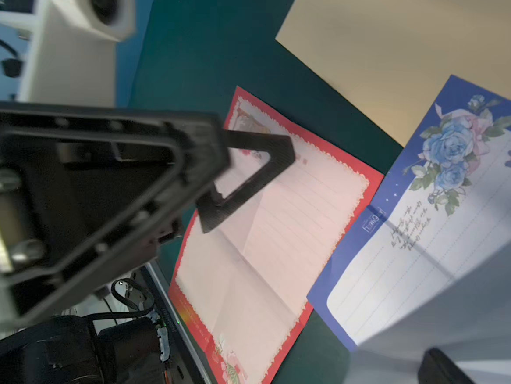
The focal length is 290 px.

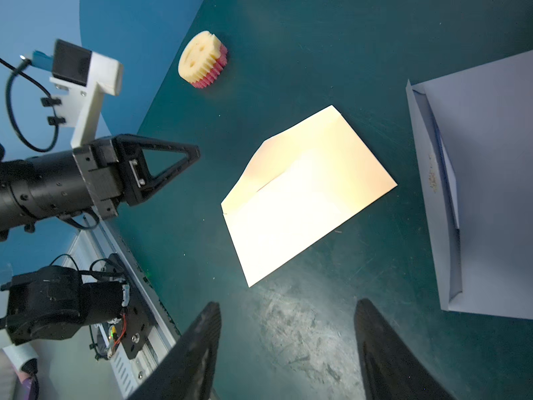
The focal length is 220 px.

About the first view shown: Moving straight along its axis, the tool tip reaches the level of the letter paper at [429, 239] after 80 millimeters.
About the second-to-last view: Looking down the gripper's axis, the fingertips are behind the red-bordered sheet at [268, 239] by 146 millimeters.
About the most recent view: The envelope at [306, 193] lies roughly 206 millimeters from the fingertips.
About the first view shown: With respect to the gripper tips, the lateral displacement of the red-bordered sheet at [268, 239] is 12 millimeters to the left.
